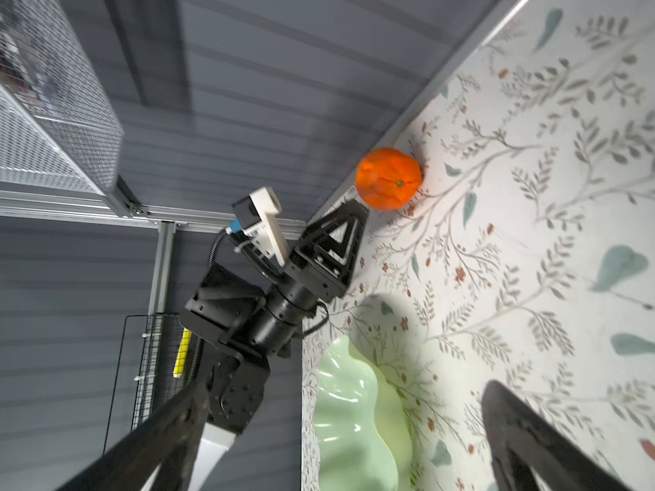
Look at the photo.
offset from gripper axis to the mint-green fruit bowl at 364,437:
right by 3 centimetres; down by 34 centimetres
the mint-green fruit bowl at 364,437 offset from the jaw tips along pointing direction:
18 centimetres
